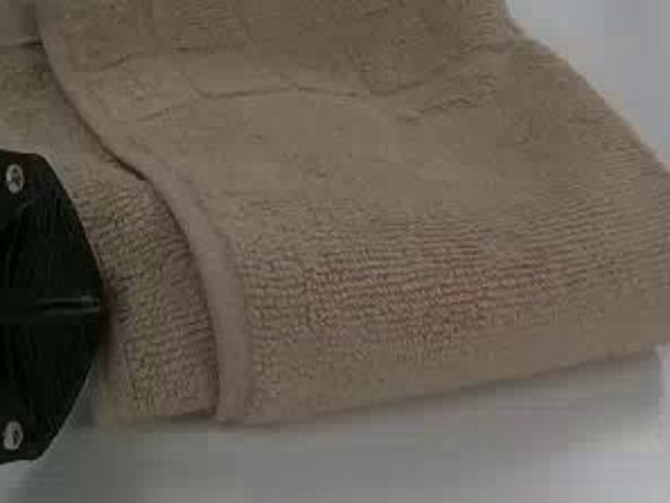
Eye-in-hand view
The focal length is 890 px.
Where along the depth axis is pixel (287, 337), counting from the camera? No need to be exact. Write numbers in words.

Twenty-one centimetres

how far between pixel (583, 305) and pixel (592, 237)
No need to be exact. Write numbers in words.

Two centimetres

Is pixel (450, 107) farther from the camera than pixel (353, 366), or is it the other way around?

Pixel (450, 107)

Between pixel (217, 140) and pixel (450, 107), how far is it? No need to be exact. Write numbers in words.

Nine centimetres

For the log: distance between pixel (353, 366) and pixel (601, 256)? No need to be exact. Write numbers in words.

Nine centimetres

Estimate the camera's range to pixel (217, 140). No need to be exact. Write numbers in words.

Twenty-seven centimetres

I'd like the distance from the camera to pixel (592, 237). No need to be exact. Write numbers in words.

Twenty-six centimetres

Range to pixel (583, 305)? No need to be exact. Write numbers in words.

Twenty-five centimetres

